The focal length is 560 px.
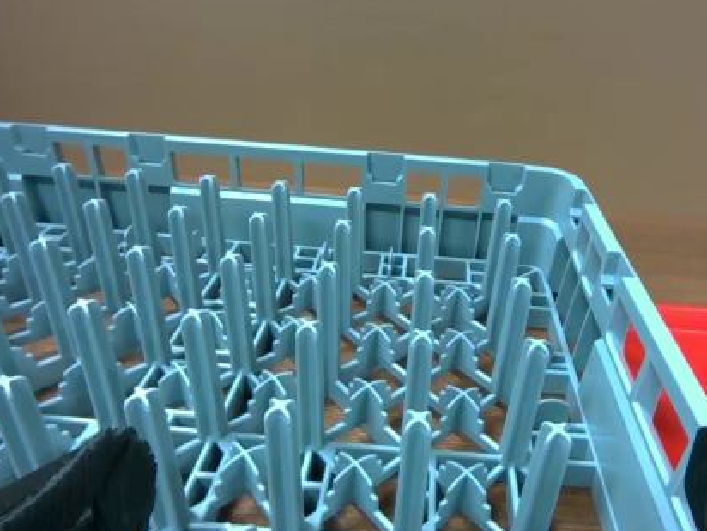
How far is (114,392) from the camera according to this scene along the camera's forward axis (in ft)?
0.955

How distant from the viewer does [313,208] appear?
0.455 metres

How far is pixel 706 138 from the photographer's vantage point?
0.529 meters

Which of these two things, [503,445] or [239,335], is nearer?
[503,445]

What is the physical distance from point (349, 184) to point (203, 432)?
24.0 cm

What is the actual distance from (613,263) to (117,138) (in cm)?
36.8

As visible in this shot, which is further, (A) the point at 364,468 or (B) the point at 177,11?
(B) the point at 177,11

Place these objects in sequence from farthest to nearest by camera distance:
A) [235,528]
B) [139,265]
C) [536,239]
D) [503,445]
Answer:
[536,239] → [139,265] → [503,445] → [235,528]

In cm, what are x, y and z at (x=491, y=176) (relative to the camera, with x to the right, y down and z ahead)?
(10.8, -6.9, 42.1)

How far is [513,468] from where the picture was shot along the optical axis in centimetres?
27.7

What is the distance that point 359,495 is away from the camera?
0.266 metres

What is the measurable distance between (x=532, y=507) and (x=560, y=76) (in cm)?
44.0

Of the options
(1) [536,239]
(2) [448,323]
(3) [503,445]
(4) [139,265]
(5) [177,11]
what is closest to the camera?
(3) [503,445]

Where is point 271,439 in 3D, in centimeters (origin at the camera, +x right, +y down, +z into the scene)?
(-3.0, 6.6, 21.7)

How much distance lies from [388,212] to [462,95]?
18.1cm

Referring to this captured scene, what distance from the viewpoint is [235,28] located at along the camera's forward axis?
0.553m

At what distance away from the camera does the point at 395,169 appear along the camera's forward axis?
1.413 feet

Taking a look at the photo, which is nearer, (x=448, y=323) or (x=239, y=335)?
(x=239, y=335)

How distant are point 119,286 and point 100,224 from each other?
0.046 meters

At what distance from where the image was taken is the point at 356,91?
56.7cm

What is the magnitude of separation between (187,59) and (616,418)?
0.515m

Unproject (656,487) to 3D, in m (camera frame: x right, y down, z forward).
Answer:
(0.124, 0.091, 0.214)

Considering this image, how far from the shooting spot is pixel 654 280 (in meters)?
0.464
